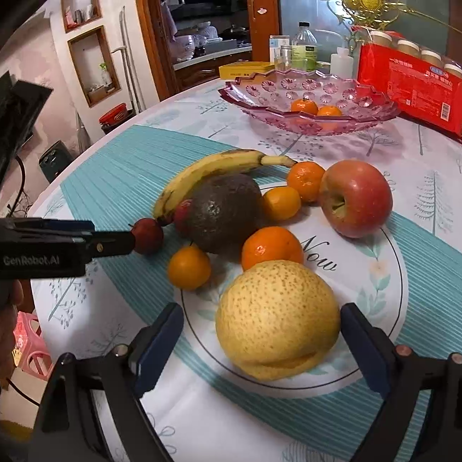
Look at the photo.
Input: Looking from the camera, where would a wedge on the red-yellow apple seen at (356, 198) stop it from drifting sideways into the small red fruit seen at (149, 235), left or right?
A. left B. right
Output: A
Input: In pixel coordinates, is x of the avocado minus x of the red-yellow apple positive or negative?
A. positive B. negative
Output: B
Input: Which side edge of the image does the avocado manage to be nearer to than the small red fruit seen at (149, 235), left or right?
A. left B. right
Output: B
